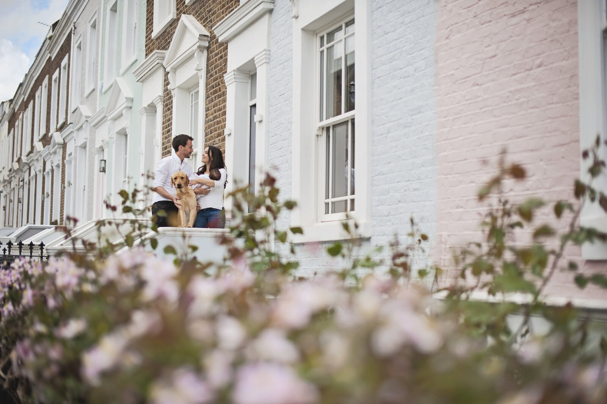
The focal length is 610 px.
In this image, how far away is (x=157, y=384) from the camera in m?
1.11

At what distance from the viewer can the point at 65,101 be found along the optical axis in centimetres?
2128

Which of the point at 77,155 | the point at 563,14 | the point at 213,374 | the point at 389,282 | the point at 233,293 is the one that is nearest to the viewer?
the point at 213,374

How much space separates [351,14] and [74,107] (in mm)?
15315

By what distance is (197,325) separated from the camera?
51.1 inches

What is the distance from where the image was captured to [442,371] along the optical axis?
106 centimetres

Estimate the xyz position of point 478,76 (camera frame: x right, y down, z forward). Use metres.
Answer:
(1.37, -0.98, 4.81)

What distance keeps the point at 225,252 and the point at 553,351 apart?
2.43 m

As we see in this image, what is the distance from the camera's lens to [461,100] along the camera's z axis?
4941 millimetres

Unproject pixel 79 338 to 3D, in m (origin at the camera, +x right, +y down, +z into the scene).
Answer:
(-0.64, 0.39, 1.76)

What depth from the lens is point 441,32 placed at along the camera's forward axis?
203 inches

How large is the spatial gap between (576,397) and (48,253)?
7553mm

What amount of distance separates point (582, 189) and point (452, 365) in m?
1.69

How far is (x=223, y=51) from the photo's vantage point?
363 inches

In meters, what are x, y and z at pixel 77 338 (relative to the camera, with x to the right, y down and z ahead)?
(-0.65, 0.40, 1.77)

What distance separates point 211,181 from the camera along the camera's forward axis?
304 inches

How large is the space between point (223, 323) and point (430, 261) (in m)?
4.07

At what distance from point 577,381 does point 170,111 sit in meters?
10.7

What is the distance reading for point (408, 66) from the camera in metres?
5.51

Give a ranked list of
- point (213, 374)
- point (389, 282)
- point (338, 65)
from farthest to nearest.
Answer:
point (338, 65) > point (389, 282) > point (213, 374)

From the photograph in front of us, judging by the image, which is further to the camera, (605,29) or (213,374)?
(605,29)

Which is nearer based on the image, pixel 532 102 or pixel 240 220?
pixel 240 220
